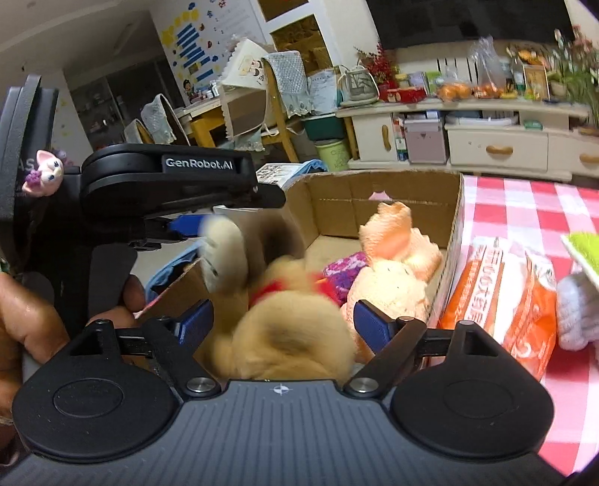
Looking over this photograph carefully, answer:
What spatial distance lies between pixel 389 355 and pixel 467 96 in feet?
4.33

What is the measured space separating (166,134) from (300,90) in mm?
880

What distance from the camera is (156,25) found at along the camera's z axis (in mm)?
2215

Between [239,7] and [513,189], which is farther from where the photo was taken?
[239,7]

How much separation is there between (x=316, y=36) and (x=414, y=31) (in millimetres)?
659

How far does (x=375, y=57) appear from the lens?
1.24 m

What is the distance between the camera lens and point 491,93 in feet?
2.76

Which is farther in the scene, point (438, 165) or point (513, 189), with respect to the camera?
point (438, 165)

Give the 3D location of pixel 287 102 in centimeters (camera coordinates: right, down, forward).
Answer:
(-1.8, -80.3, 148.0)

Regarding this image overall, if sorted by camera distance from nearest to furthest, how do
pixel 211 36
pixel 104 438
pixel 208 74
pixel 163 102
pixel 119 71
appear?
pixel 104 438 → pixel 163 102 → pixel 211 36 → pixel 208 74 → pixel 119 71

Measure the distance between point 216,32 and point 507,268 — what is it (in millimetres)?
2578

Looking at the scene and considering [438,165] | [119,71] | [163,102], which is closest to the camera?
[438,165]

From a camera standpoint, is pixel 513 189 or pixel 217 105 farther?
pixel 217 105

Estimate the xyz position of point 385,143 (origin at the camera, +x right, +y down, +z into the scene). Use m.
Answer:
(0.482, -0.500, 1.305)

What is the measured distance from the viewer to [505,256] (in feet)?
0.67

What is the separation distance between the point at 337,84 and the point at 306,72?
0.39m

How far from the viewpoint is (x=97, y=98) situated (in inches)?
114.95

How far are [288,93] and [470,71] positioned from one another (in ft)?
3.37

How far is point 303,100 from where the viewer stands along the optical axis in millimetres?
1583

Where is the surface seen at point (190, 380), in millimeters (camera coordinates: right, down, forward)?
(-24, 33, 58)

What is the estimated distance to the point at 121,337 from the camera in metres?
0.08

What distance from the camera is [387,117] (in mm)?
1208

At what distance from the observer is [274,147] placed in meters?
2.10
